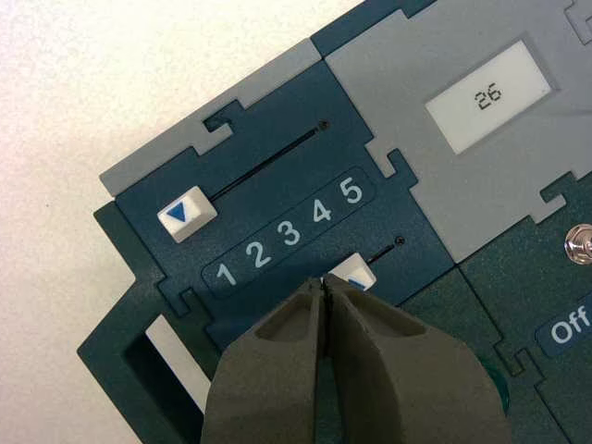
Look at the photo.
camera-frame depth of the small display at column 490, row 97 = 6.4 inches.
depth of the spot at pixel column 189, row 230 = 5.9 inches.
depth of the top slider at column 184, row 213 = 5.6 inches.
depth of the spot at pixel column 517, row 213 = 6.5 inches.
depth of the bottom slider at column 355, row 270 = 6.2 inches.
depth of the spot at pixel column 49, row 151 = 9.5 inches.
